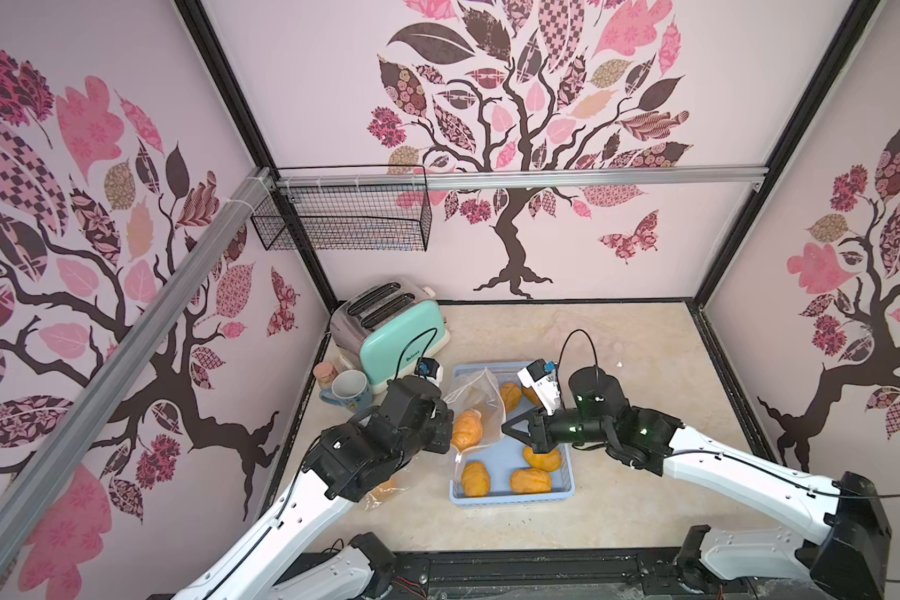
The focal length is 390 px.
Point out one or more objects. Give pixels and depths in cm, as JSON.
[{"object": "white blue ceramic mug", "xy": [349, 385], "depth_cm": 94.4}, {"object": "small pink cup", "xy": [325, 372], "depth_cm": 93.3}]
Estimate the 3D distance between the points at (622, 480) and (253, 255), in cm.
95.1
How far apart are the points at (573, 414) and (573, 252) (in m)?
0.671
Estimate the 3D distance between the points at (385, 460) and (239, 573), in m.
0.173
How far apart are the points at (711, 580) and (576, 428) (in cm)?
35.5
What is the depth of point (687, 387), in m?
1.039
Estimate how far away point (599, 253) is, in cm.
115.6
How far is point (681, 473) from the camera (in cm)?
52.1
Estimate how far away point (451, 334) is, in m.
1.144
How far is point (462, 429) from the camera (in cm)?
72.0
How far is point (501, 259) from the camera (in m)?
1.163
